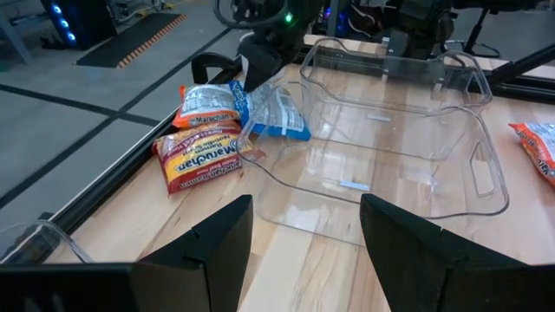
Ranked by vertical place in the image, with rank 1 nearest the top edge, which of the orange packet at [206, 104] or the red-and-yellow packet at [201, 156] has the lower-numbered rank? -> The orange packet.
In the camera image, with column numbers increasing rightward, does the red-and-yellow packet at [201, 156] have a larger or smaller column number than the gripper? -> Smaller.
